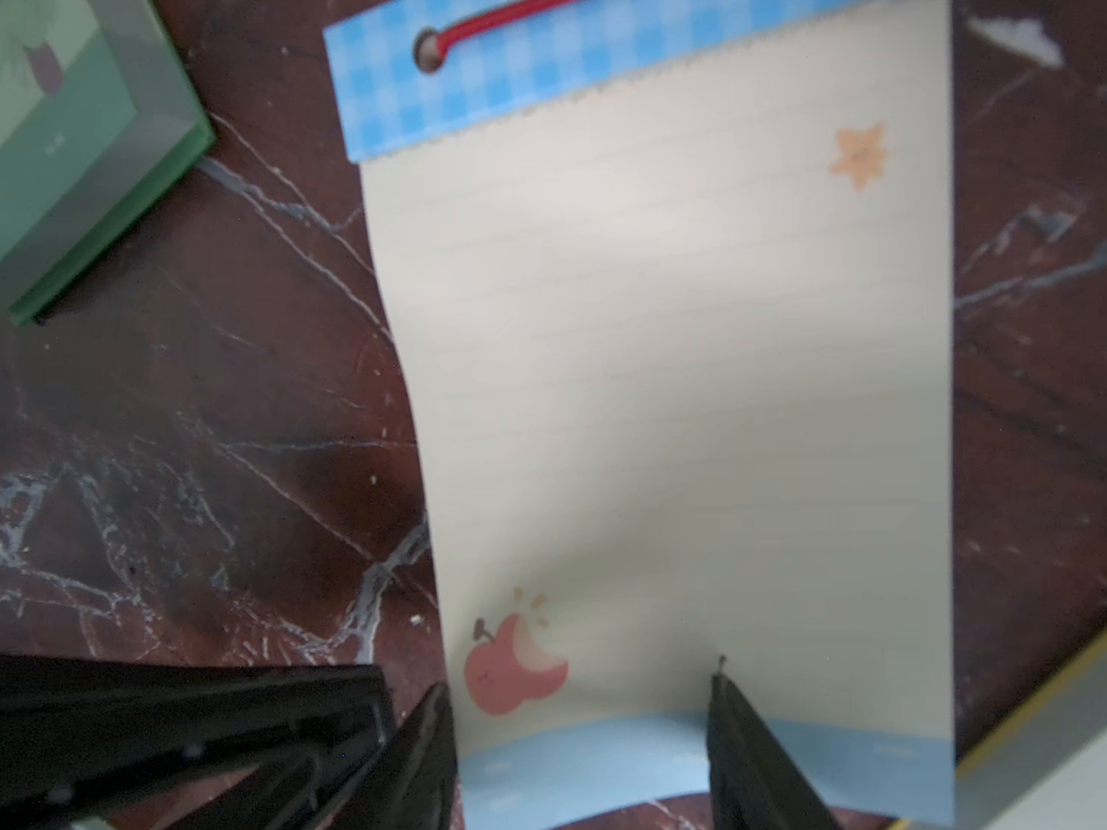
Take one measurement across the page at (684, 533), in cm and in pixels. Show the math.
Real size ≈ 12.2 cm
Edge pixels: (654, 68), (701, 791)
Size in the image = √((701 - 654)² + (791 - 68)²) = 725 px
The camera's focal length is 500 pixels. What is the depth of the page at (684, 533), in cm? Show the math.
Distance = focal length · real size / size in the image = 500 · 12.2 / 725 = 8.4 cm
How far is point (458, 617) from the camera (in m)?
0.104
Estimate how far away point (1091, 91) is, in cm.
7.4
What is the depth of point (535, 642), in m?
0.100
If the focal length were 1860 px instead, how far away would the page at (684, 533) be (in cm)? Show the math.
Distance = focal length · real size / size in the image = 1860 · 12.2 / 725 = 31.3 cm
